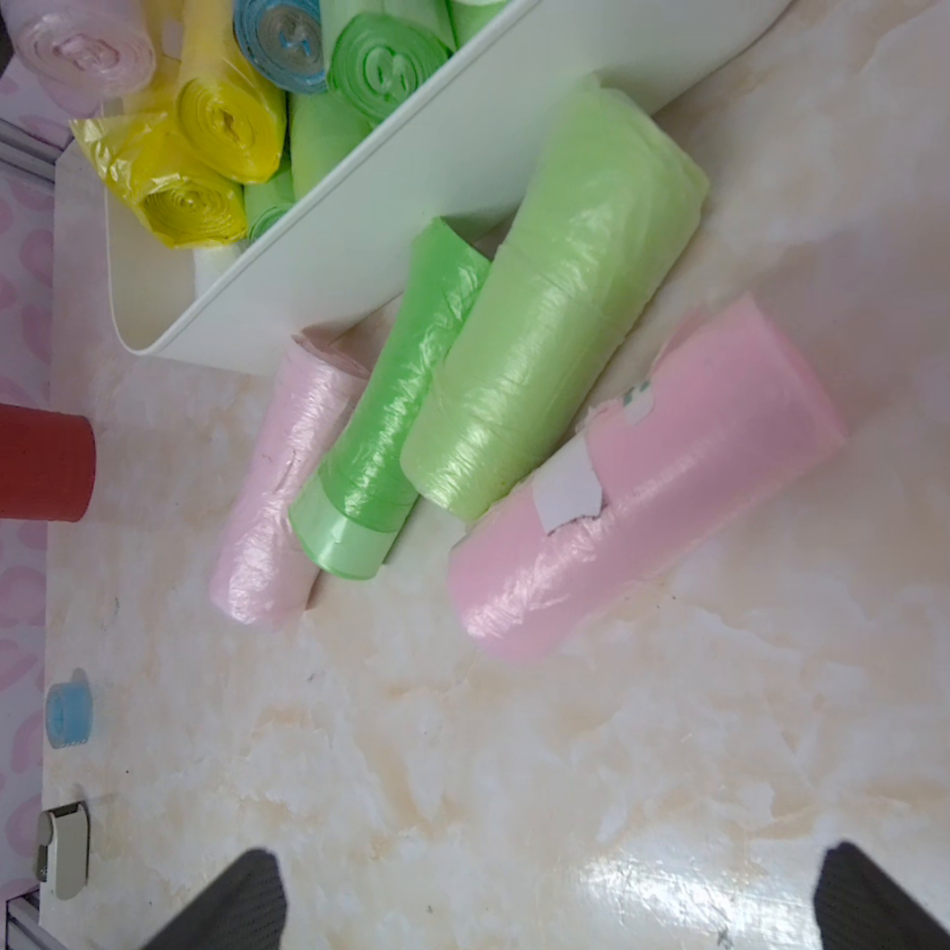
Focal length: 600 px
(1) Hey, can you tell me whether the light green roll @ (268, 195) is closer to the camera or farther from it than the bright green roll @ (393, 38)?
Solution: Farther
(2) Considering only up and down in the image, which one takes the gripper away from the bright green roll @ (393, 38)?
Solution: Down
(3) Which sideways move, left or right, lines the gripper up with the bright green roll @ (393, 38)?
Solution: Left
(4) gripper needs to line up with the light green roll @ (268, 195). which way should it move sideways, left or right?
Solution: Left
(5) To move toward the light green roll @ (268, 195), should the gripper go up or down in the image?
Solution: Up
